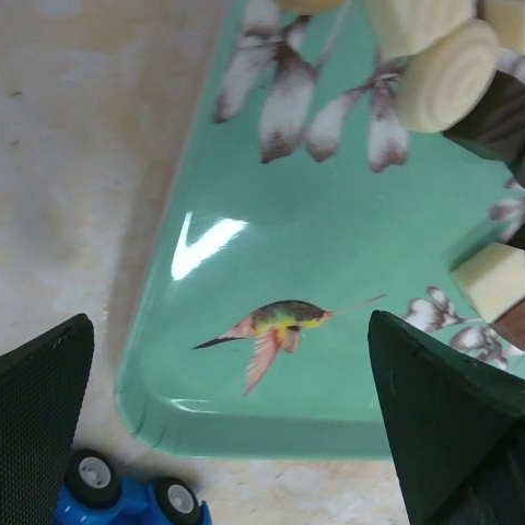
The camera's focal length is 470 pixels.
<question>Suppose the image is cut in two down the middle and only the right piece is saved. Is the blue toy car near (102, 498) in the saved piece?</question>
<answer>No</answer>
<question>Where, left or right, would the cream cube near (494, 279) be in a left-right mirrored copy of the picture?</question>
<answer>Left</answer>
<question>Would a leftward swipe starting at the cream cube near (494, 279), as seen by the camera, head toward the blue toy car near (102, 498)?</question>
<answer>Yes</answer>
